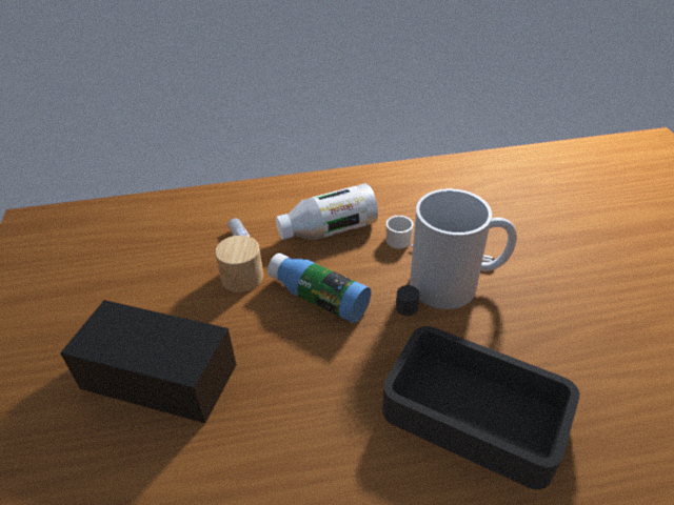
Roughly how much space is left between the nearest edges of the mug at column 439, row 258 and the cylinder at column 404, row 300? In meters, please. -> 0.007
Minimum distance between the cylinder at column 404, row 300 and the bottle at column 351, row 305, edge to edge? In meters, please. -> 0.028
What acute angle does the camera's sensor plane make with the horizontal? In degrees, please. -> 48
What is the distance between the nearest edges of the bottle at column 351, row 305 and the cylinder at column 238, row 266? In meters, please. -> 0.012
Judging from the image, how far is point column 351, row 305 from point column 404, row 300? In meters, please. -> 0.063
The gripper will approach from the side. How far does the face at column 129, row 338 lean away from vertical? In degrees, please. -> 90
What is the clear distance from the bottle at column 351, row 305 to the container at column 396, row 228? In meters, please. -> 0.102
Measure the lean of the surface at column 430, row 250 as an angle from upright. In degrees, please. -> 0
